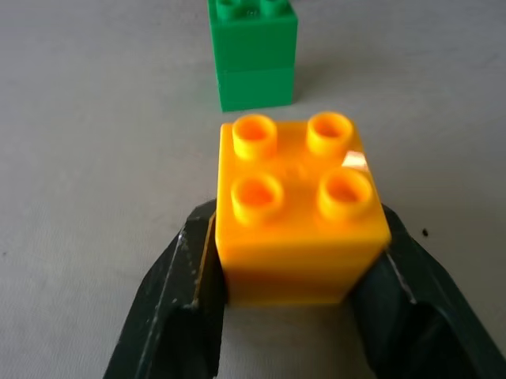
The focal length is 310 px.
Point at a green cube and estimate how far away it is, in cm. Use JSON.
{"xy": [253, 55], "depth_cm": 11.7}
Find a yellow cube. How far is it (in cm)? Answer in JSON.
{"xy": [296, 213], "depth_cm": 6.4}
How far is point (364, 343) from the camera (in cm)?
7.0
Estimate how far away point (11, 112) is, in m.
0.142
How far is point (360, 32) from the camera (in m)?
0.172
